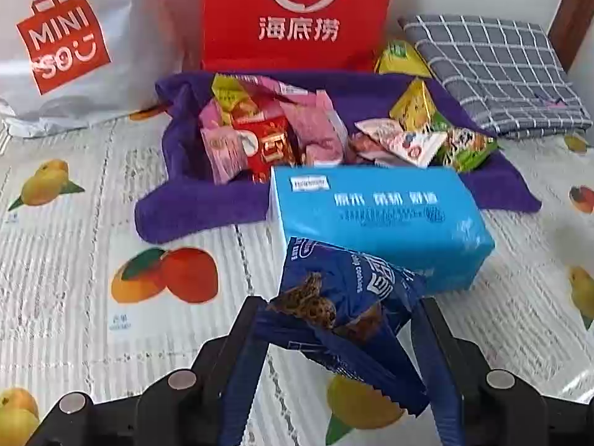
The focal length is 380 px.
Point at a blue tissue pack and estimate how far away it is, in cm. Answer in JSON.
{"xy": [420, 219], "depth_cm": 26.0}
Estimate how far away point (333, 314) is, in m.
0.111
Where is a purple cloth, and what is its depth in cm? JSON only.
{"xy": [189, 203], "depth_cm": 27.5}
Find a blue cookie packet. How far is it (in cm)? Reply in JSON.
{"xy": [340, 310], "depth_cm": 11.2}
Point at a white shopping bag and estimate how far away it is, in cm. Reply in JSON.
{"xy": [64, 28], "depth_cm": 27.7}
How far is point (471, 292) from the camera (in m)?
0.297
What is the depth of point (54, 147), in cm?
33.1
